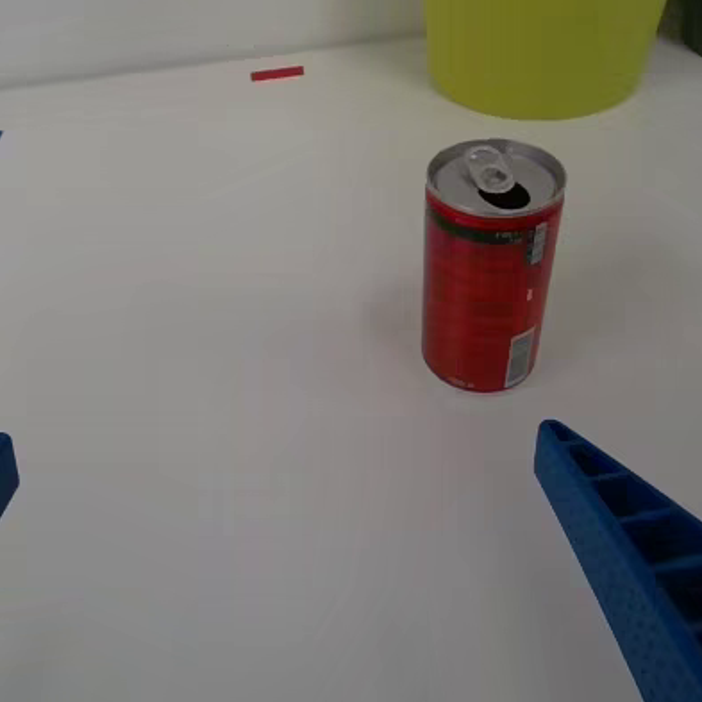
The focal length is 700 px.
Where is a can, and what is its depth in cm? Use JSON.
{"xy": [492, 267], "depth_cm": 26.6}
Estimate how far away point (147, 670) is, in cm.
22.8
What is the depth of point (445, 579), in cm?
24.2
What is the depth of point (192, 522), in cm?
27.1
